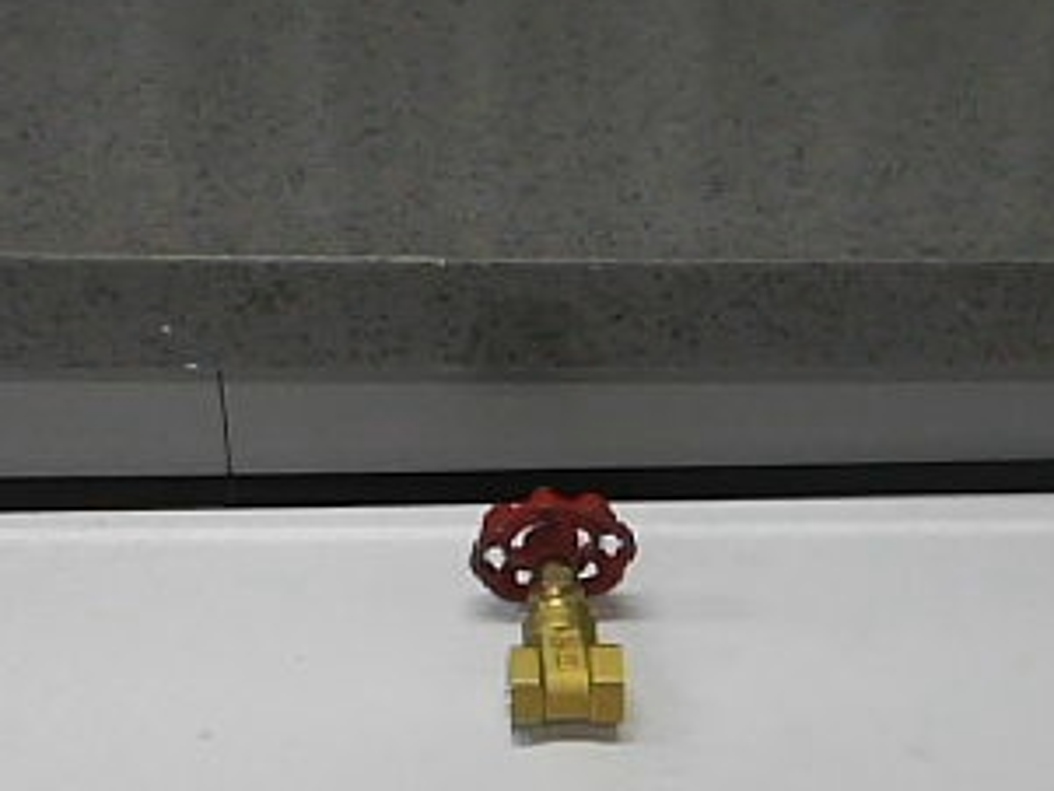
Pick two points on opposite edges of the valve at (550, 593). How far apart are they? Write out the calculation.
Physical span ≈ 7.3 cm
Opposite edges: (541, 727), (557, 496)
Span in pixels = sqrt((557 - 541)^2 + (727 - 496)^2) = 232 px
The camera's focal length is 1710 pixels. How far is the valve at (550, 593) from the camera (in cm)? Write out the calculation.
Distance = focal length * physical span / span in pixels = 1710 * 7.3 / 232 = 53.8 cm
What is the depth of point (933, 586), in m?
0.574
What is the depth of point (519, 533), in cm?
53.1
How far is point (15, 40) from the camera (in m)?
0.655
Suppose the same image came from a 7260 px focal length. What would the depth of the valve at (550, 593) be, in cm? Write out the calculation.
Distance = focal length * physical span / span in pixels = 7260 * 7.3 / 232 = 228.4 cm
